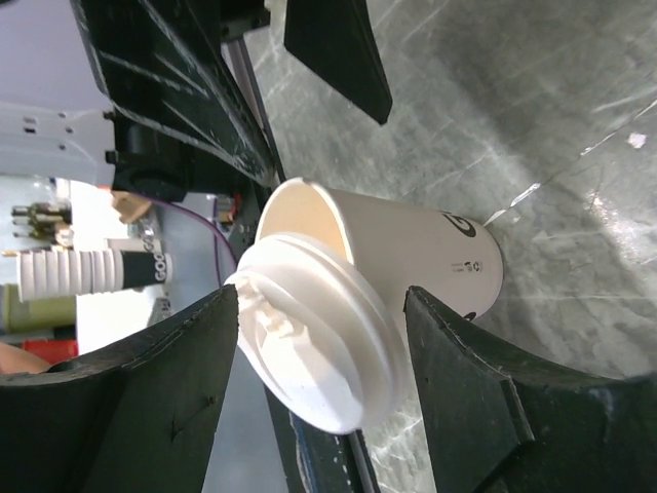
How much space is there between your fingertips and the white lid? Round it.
approx 2cm
